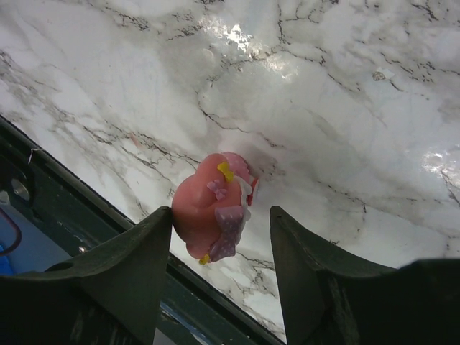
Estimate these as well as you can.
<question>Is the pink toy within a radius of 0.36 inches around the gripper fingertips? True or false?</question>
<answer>False</answer>
